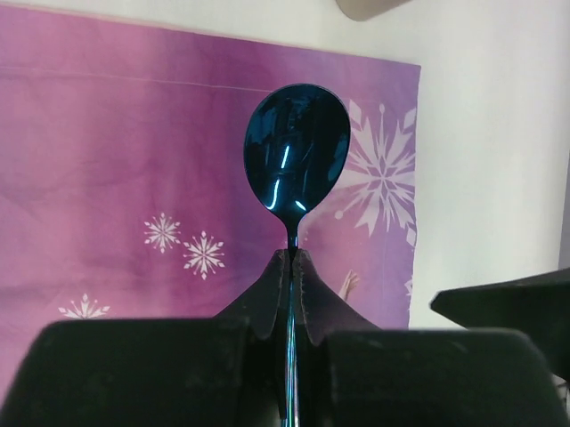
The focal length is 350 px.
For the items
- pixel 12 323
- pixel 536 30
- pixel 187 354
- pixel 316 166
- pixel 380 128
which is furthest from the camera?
pixel 536 30

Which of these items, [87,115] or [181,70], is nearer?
[87,115]

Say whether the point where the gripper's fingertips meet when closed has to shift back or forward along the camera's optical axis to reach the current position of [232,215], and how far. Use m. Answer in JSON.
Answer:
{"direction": "forward", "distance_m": 0.201}

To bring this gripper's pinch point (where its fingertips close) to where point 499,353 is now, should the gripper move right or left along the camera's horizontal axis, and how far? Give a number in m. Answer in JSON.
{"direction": "right", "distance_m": 0.018}

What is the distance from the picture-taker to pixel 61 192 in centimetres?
29.2

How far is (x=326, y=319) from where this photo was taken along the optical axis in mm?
78

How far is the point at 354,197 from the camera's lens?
1.322 ft

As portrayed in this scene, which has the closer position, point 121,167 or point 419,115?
point 121,167

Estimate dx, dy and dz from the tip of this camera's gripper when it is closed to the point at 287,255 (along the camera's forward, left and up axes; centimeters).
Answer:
(-1.1, 0.2, 0.3)

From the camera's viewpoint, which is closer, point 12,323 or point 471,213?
point 12,323

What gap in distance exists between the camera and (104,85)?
0.977ft

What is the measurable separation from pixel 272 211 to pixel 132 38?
25.7cm

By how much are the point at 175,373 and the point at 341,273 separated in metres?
0.388

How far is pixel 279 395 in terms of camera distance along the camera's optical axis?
6.4 centimetres

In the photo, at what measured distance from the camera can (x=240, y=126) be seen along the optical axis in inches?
13.63

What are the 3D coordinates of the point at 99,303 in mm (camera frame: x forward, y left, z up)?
(305, 168, -79)

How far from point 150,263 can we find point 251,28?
9.73 inches

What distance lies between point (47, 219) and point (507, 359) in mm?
342

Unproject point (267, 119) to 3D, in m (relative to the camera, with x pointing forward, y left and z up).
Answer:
(0.136, 0.009, 0.037)

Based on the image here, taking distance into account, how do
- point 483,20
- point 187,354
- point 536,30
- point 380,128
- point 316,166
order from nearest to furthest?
point 187,354 → point 316,166 → point 380,128 → point 483,20 → point 536,30

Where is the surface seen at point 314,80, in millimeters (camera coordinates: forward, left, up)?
(371, -27, 143)

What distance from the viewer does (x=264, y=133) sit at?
13.6 centimetres

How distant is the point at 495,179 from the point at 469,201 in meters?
0.058

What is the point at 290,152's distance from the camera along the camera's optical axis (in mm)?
137

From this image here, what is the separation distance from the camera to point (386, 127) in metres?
0.411

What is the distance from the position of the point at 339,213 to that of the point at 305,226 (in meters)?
0.044

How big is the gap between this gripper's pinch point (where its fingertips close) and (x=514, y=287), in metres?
0.127
